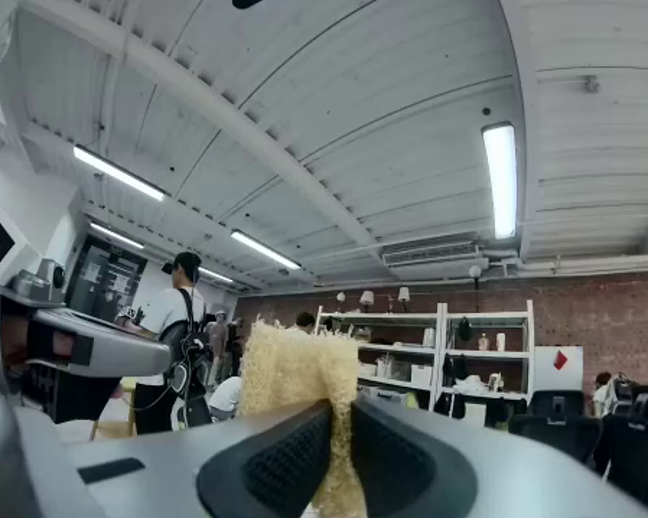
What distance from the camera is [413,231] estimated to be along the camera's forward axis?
104.48 inches

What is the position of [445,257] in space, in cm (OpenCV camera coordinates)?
(147.7, -4.8, 242.1)

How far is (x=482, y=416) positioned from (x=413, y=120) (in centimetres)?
273.6

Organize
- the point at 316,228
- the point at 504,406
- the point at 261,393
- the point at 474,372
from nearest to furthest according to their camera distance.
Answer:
the point at 261,393 → the point at 504,406 → the point at 474,372 → the point at 316,228

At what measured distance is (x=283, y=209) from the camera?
2819mm

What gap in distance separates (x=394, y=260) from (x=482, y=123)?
1.955 meters

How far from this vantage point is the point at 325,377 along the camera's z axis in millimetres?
90

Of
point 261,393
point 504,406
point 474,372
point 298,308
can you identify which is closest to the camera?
point 261,393

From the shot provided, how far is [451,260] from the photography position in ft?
7.990

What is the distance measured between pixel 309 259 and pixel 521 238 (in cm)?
312.2

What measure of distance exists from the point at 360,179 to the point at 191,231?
334.5 cm

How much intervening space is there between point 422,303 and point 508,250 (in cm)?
144.5

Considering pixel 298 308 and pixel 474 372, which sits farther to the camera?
pixel 298 308

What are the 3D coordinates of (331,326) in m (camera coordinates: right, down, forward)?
(0.104, 1.037, 3.199)

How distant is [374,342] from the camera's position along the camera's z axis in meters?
2.736

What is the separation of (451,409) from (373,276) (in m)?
2.589

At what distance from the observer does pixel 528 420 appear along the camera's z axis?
0.621 meters

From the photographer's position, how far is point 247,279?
552.4cm

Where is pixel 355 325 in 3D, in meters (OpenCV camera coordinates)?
(0.545, 1.144, 3.580)

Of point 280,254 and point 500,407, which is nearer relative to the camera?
point 500,407

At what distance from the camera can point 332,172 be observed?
6.871ft

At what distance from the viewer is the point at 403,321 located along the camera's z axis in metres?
2.764
